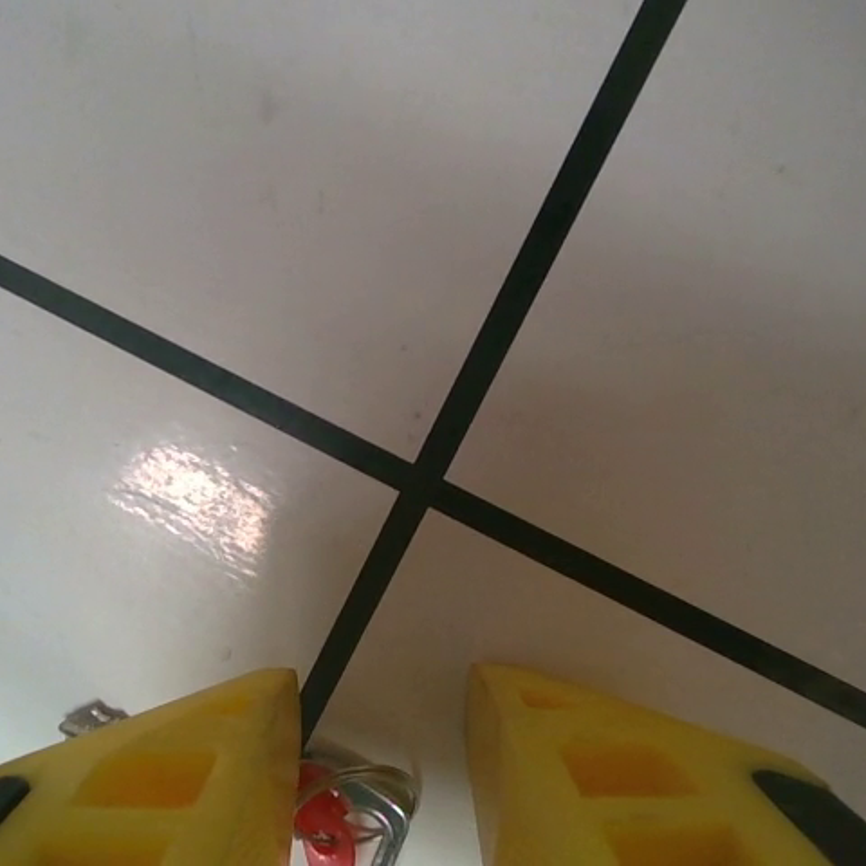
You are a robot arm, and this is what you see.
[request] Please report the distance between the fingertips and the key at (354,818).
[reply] 0.8 in
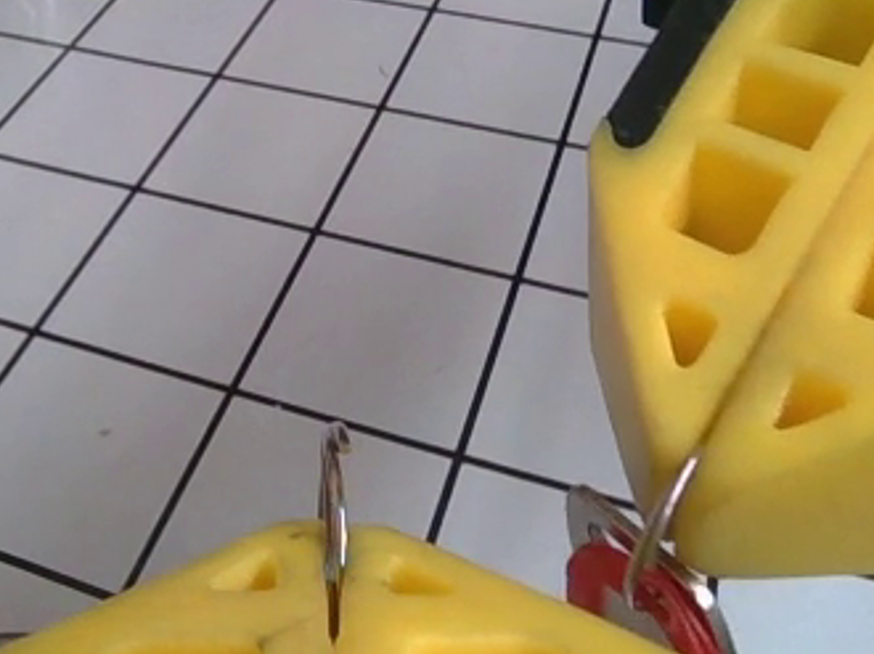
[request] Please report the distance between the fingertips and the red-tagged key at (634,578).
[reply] 1.2 in
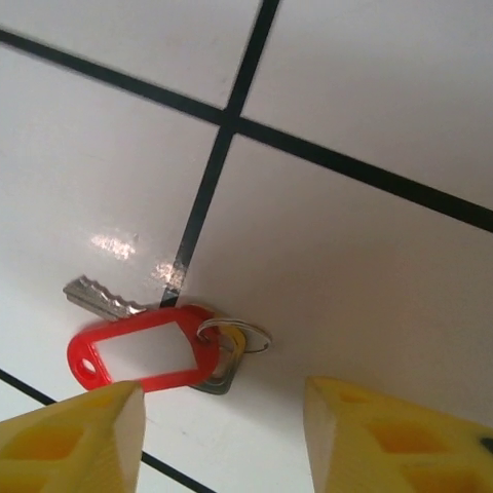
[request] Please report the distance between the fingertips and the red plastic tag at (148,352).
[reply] 1.1 in
